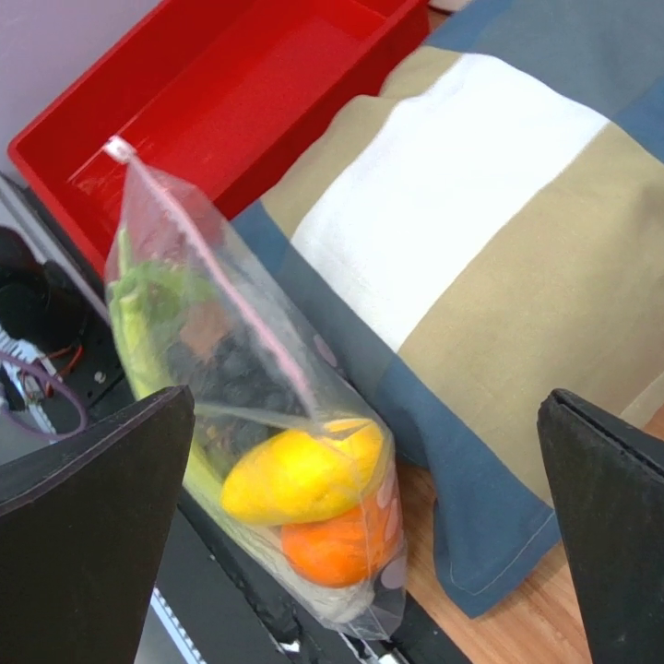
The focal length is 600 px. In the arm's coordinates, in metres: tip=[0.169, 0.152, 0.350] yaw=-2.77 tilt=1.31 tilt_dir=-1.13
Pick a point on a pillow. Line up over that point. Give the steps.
Pillow: pixel (615, 150)
Spot straight below the gripper: (475, 516)
Offset right in the image: about 0.109 m
Offset up in the image: about 0.198 m
Image right, in the arm's axes = (cos(yaw), sin(yaw)) = (cos(-2.77), sin(-2.77)) = (-0.932, -0.363)
Image up, in the arm's axes = (-sin(yaw), cos(yaw)) = (0.363, -0.932)
Move = offset right * image right + offset up * image up = 0.109 * (-0.932, -0.363) + 0.198 * (0.363, -0.932) = (-0.030, -0.224) m
Target = tip + move = (0.169, 0.152) + (-0.030, -0.224) = (0.139, -0.072) m
Length of the move = sqrt((-0.030)^2 + (-0.224)^2) = 0.226 m
Lined up already (within 0.02 m)? 0.226 >= 0.02, so no
